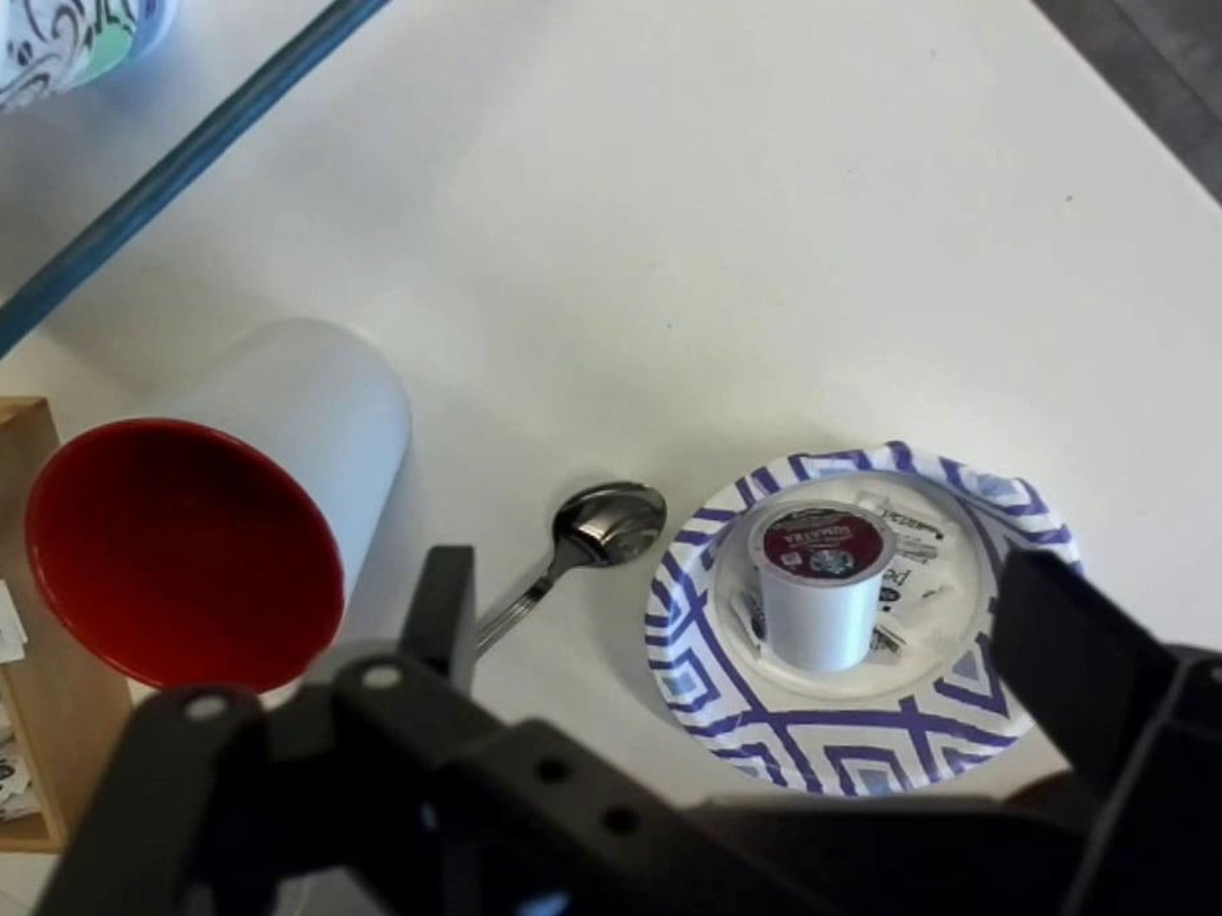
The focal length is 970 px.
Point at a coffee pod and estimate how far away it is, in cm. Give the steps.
Position in the image: (821, 622)
Endpoints: (785, 663), (831, 499)
Span in the image = sqrt((831 - 785)^2 + (663 - 499)^2) = 170 px
Real span ≈ 6.2 cm
Distance = focal length * real span / span in the image = 970 * 6.2 / 170 = 35.4 cm
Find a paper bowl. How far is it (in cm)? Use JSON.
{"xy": [847, 759], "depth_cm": 38.2}
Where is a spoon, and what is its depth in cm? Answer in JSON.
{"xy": [609, 524], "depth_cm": 35.9}
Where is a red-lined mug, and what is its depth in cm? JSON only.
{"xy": [186, 556], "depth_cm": 30.4}
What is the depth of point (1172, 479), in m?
0.343
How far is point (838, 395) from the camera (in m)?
0.342
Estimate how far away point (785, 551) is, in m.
0.337
